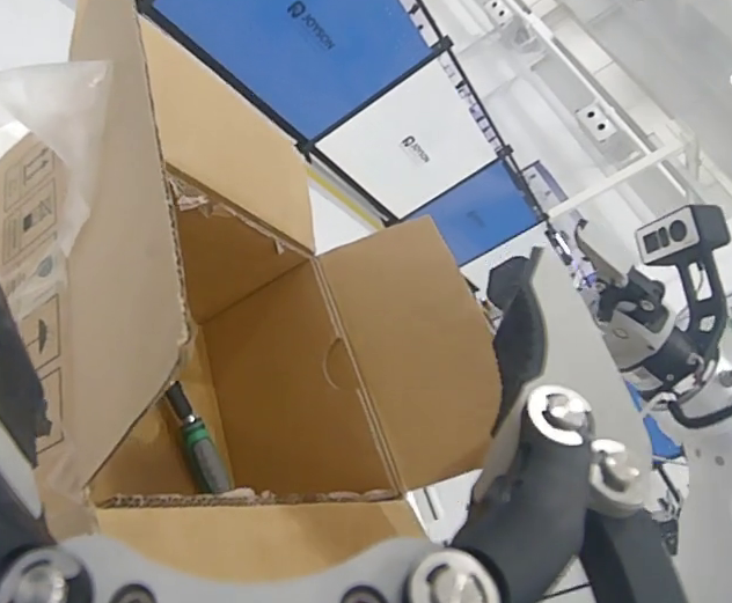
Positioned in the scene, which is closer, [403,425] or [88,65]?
[88,65]

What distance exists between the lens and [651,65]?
19.994 feet

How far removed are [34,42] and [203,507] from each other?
6.244 ft

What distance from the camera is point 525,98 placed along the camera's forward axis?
657.9 cm

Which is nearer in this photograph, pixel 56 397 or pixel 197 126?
pixel 56 397

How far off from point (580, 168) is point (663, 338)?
6.574 meters

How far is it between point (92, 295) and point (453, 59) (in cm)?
337.9

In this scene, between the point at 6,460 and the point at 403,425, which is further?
the point at 403,425

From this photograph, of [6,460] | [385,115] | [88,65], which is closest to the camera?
[6,460]

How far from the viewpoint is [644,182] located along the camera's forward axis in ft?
20.404

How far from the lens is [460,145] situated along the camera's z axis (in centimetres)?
397.3

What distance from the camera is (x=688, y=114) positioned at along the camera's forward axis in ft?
19.558

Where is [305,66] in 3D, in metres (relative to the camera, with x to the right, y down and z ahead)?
(-0.309, -1.286, 2.910)

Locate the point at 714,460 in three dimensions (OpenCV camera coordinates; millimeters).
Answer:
(261, 119, 487)

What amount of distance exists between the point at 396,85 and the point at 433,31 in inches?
15.35

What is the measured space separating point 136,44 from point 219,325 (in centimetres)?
41.7

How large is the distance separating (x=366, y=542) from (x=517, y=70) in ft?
22.833

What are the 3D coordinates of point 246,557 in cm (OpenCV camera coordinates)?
(-5.5, 11.8, 26.3)

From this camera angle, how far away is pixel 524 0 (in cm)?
641.9

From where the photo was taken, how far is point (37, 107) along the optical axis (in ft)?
0.628

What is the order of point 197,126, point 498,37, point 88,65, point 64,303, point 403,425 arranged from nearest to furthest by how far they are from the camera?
point 88,65 → point 64,303 → point 197,126 → point 403,425 → point 498,37

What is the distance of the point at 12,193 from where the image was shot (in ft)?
0.955

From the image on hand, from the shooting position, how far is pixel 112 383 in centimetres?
17.3
